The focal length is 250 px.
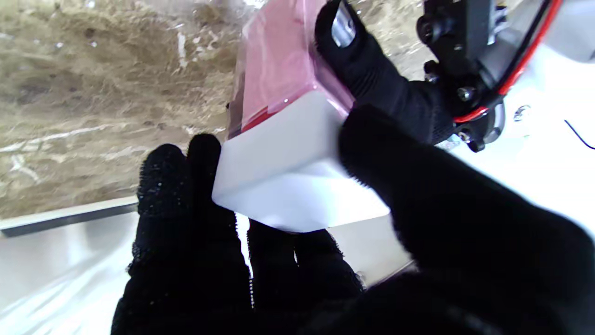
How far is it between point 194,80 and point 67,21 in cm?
11.6

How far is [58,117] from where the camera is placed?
258 millimetres

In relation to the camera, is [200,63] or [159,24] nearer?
[159,24]

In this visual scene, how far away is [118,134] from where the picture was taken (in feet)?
1.033

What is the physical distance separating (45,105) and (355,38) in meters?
0.291

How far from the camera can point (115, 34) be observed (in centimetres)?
21.1

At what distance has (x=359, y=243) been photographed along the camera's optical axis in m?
0.756

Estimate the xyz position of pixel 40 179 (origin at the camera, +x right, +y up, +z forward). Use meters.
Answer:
(-0.329, -0.018, 0.331)

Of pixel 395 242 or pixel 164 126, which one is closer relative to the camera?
pixel 164 126

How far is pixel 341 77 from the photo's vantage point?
13.9 centimetres

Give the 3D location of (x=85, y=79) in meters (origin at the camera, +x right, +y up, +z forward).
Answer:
(-0.190, 0.081, 0.234)

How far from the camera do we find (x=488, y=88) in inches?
8.37

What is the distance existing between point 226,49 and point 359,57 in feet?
0.590

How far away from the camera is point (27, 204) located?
0.371 metres

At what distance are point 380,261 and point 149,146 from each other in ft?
2.256

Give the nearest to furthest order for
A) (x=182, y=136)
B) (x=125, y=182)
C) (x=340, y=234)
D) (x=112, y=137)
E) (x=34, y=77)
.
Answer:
(x=34, y=77)
(x=112, y=137)
(x=182, y=136)
(x=125, y=182)
(x=340, y=234)

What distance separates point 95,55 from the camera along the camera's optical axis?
219mm

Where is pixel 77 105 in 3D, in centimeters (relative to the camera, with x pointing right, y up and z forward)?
(-21.4, 6.2, 25.6)

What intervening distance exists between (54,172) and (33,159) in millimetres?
39

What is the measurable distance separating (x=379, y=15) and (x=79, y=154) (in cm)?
41.2

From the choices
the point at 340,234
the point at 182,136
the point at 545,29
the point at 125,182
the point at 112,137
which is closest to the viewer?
the point at 545,29

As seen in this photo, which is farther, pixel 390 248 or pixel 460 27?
pixel 390 248

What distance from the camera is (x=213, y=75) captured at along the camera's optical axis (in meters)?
0.292
